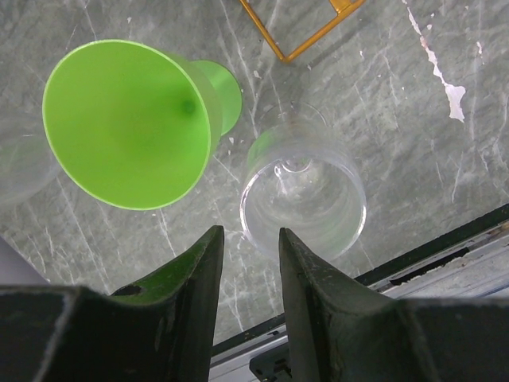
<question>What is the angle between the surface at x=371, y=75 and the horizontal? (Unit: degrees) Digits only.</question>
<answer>0</answer>
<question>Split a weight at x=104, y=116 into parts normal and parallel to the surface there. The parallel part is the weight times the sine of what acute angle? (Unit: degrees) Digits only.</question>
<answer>80</answer>
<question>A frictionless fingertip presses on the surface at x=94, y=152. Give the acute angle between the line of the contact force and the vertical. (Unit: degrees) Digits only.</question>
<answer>81</answer>
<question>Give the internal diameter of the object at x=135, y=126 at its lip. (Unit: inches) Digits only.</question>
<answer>3.0</answer>
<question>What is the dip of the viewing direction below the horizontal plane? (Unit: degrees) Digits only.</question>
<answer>69</answer>
